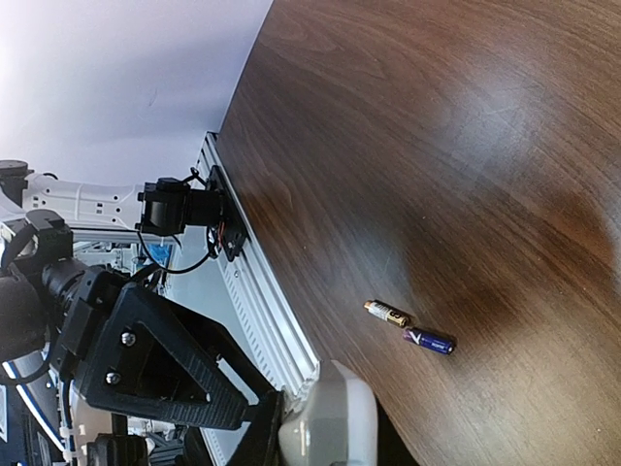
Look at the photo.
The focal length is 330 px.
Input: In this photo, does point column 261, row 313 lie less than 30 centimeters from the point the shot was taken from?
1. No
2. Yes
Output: 1
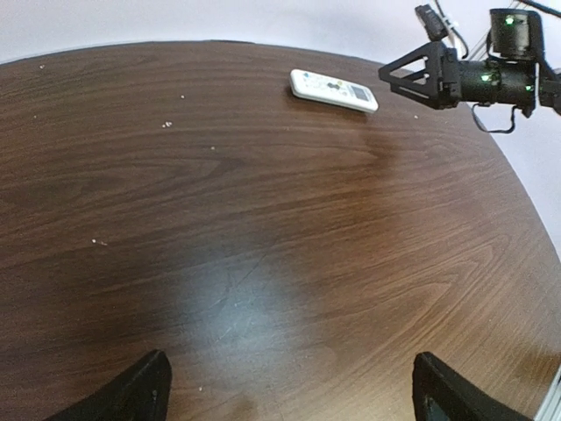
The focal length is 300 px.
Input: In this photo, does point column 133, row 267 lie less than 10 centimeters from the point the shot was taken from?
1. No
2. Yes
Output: 1
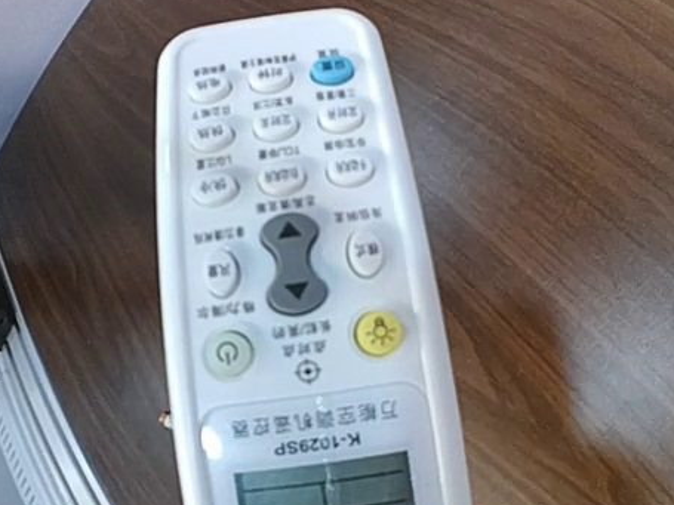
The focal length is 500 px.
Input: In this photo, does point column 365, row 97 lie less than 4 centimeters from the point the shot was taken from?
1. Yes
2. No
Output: 2
